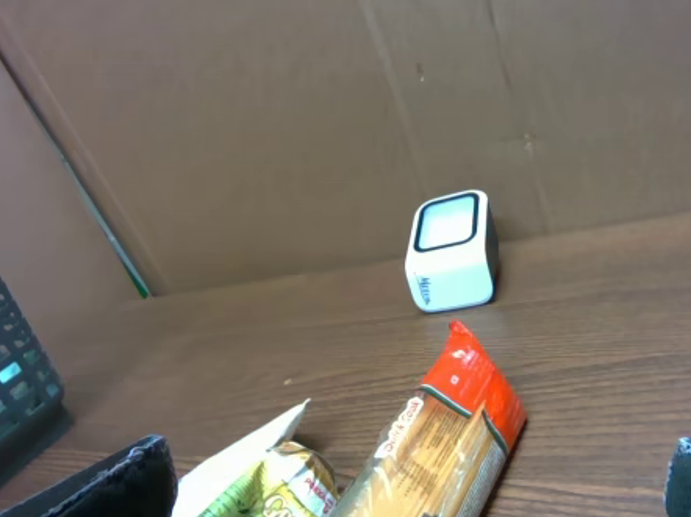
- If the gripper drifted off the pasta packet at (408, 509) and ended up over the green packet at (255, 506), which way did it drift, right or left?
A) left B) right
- A
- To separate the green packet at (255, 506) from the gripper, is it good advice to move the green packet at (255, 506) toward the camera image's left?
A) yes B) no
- A
